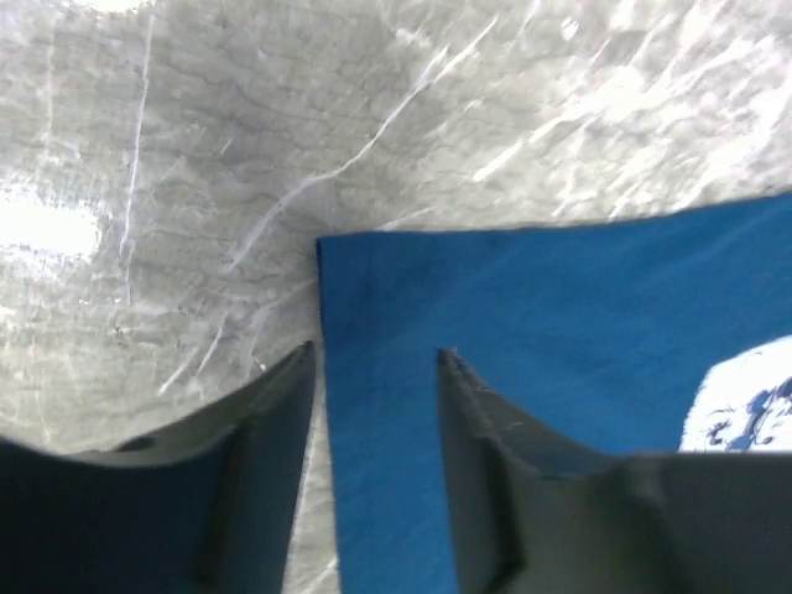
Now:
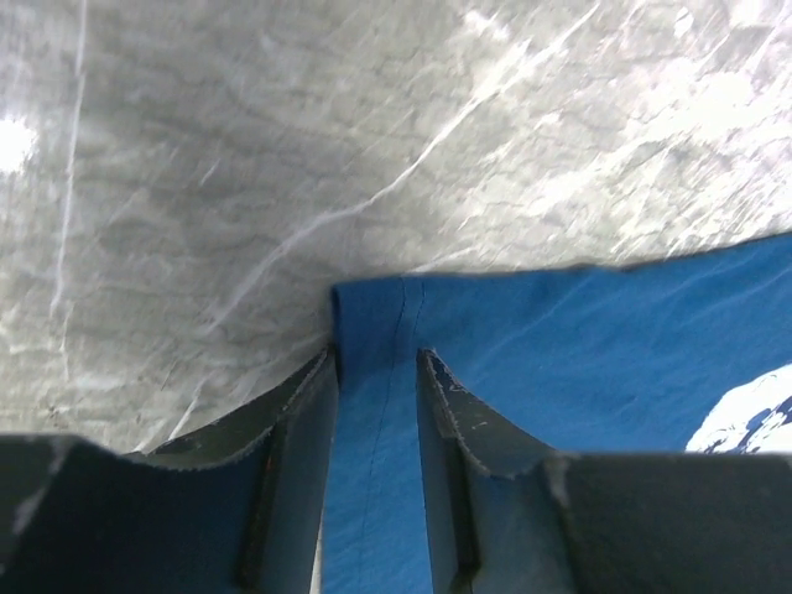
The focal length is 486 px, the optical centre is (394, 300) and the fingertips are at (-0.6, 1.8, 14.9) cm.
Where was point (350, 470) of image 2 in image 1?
[348, 409]
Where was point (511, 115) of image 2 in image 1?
[443, 101]
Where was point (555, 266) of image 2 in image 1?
[504, 227]
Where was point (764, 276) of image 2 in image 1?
[708, 243]
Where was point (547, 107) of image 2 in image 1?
[471, 94]
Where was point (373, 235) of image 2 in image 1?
[348, 195]
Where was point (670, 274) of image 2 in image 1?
[610, 237]
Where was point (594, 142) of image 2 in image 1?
[516, 122]
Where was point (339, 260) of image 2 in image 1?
[324, 215]
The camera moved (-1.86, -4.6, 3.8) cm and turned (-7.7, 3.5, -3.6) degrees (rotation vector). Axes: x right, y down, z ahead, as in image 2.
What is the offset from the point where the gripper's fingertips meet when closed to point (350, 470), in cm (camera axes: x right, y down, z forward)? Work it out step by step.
Same point in image 1: (348, 409)
Lens distortion: small
Without the rotation = (348, 409) rotated by (7.7, -3.5, 3.6) degrees = (314, 339)
Parallax in y = 339 - 470 = -131 px
Pixels from centre = 339 - 300 = 39 px
Depth = (focal length · move down - pixels from centre · move ahead) / parallax = (486 · (-4.6) - 39 · 3.8) / (-131) = (-2235.6 - 148.2) / (-131) = -2383.8 / (-131) = 18.2 cm
Right of the camera = (x - centre x) · depth / focal length = (350 - 394) · 18.2 / 486 = -1.6 cm
Down from the camera = (y - centre y) · depth / focal length = (470 - 300) · 18.2 / 486 = 6.4 cm
Offset = (right, down, depth) - fingertips = (-1.6, 6.4, 18.2) - (-0.6, 1.8, 14.9) = (-1.0, 4.6, 3.3) cm
Would closing now pinch that exact spot? no
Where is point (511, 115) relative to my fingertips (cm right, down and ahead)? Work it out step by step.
Same point in image 1: (443, 101)
Lens distortion: small
Without the rotation = (443, 101) rotated by (7.7, -3.5, 3.6) degrees = (431, 24)
Parallax in y = 24 - 115 = -91 px
Pixels from centre = 24 - 300 = -276 px
Depth = (focal length · move down - pixels from centre · move ahead) / parallax = (486 · (-4.6) - (-276) · 3.8) / (-91) = (-2235.6 - (-1048.8)) / (-91) = -1186.8 / (-91) = 13.0 cm
Right of the camera = (x - centre x) · depth / focal length = (511 - 394) · 13.0 / 486 = 3.1 cm
Down from the camera = (y - centre y) · depth / focal length = (115 - 300) · 13.0 / 486 = -4.9 cm
Offset = (right, down, depth) - fingertips = (3.1, -4.9, 13.0) - (-0.6, 1.8, 14.9) = (3.7, -6.7, -1.9) cm
Would closing now pinch that exact spot? no
